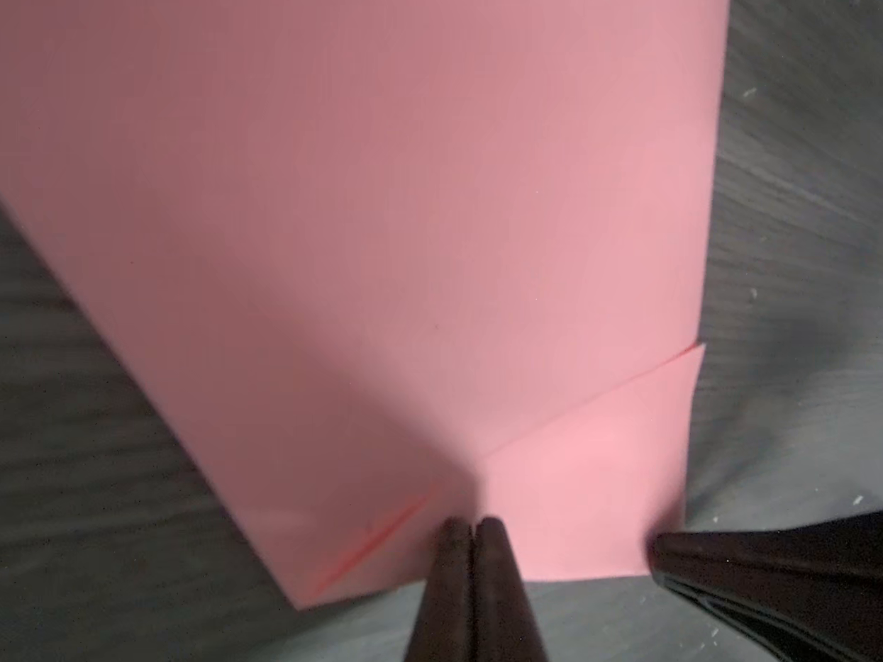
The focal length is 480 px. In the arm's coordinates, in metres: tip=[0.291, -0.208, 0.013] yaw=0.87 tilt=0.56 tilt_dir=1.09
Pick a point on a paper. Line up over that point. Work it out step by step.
Paper: at (425, 346)
Going straight down, the gripper lands at: (453, 540)
Offset right in the image ≈ -0.006 m
Offset up in the image ≈ 0.044 m
Image right, in the arm's axes = (cos(yaw), sin(yaw)) = (cos(0.87), sin(0.87)) = (0.645, 0.764)
Image up, in the arm's axes = (-sin(yaw), cos(yaw)) = (-0.764, 0.645)
Move = offset right × image right + offset up × image up = -0.006 × (0.645, 0.764) + 0.044 × (-0.764, 0.645) = (-0.037, 0.024) m
Goal = tip + move = (0.291, -0.208) + (-0.037, 0.024) = (0.254, -0.184) m
Length of the move = √((-0.037)² + 0.024²) = 0.044 m
Lined up to begin with (within 0.02 m)? 0.044 ≥ 0.02, so no
